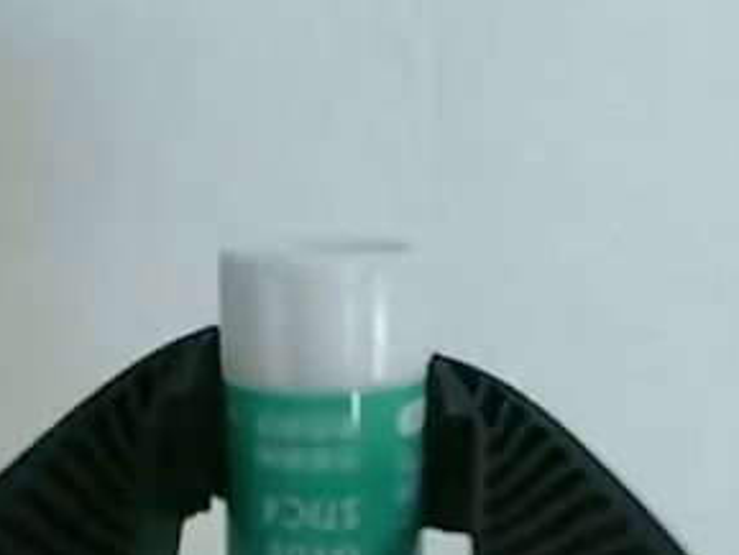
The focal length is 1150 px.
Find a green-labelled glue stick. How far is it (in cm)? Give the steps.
Location: (326, 349)
Endpoints: (231, 539), (415, 539)
Apparent size = 415 - 231 = 184 px
Physical size ~ 2.0 cm
Distance = focal length * physical size / apparent size = 1150 * 2.0 / 184 = 12.5 cm
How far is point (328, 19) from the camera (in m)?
0.238
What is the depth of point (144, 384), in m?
0.124
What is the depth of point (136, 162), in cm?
23.7
